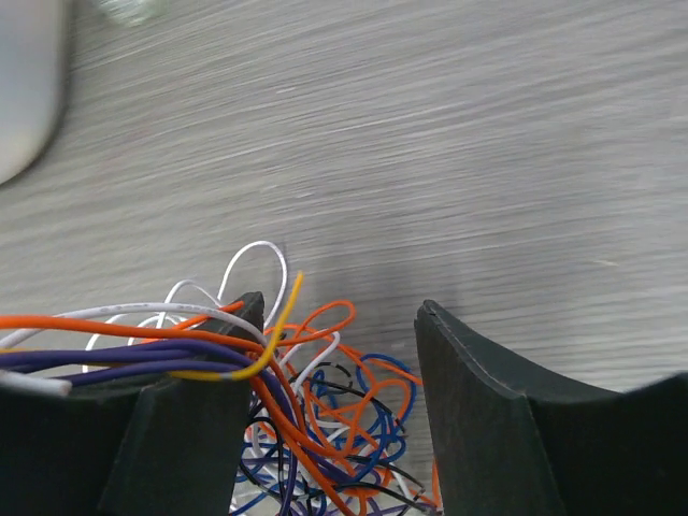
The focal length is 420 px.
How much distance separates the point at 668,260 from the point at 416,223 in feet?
0.341

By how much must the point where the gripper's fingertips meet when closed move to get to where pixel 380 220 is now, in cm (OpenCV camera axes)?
(2.0, -3.6, 5.8)

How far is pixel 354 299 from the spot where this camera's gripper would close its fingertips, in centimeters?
5.6

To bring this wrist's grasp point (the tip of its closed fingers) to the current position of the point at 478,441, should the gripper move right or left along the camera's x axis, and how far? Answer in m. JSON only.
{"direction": "right", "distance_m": 0.028}

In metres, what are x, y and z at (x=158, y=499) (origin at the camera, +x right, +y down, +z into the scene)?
(-0.032, 0.042, 0.072)

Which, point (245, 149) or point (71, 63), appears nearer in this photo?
point (245, 149)

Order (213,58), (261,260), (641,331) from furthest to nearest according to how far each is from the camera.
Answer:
(213,58) > (261,260) > (641,331)

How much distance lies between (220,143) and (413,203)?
0.391ft

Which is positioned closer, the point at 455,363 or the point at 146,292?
the point at 455,363

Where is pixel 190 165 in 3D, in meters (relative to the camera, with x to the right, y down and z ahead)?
(-0.091, -0.055, 0.247)

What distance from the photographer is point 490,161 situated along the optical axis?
0.197m

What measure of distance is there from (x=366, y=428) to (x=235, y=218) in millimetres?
128

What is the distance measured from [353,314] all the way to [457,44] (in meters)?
0.146

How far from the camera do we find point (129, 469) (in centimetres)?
6.1

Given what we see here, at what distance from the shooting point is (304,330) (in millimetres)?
208

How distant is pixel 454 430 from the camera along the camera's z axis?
95 mm

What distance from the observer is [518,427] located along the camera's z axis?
60mm

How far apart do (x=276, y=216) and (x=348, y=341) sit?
0.076 m

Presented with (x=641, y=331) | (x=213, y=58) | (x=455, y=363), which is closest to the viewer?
(x=455, y=363)

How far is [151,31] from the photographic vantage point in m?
0.276

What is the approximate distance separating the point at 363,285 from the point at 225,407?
0.368 feet

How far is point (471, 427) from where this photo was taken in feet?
0.270

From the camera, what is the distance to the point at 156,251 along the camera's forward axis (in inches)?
9.60

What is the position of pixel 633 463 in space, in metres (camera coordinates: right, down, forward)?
(0.029, 0.021, 0.042)

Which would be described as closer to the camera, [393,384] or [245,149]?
[393,384]

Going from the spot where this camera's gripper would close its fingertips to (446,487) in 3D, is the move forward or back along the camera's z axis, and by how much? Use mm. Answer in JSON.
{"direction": "back", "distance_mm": 47}

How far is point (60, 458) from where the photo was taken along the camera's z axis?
1.92 inches
